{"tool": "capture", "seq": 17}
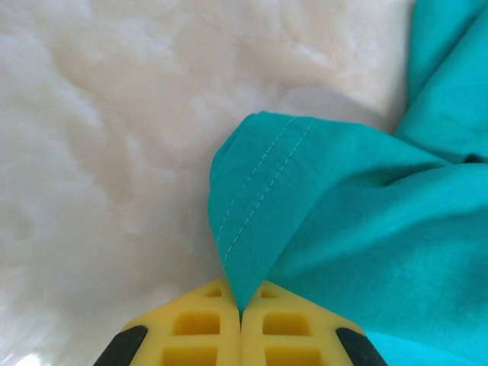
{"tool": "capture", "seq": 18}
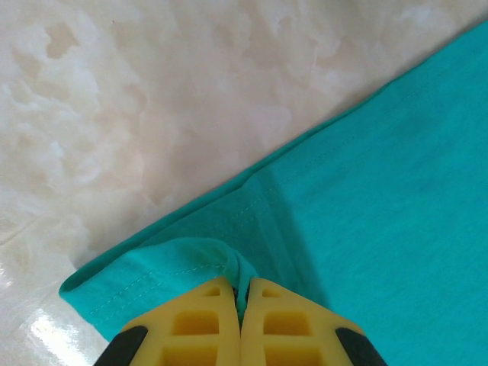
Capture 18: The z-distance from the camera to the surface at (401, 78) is 15.3 cm.
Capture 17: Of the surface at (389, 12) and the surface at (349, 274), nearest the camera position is the surface at (349, 274).
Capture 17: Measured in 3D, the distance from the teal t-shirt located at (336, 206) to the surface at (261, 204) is 3.9 cm.
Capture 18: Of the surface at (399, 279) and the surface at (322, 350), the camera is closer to the surface at (322, 350).
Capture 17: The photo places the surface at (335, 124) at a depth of 11.0 cm.
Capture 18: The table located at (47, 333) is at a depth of 13.1 cm.
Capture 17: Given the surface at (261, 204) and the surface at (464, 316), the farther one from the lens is the surface at (464, 316).
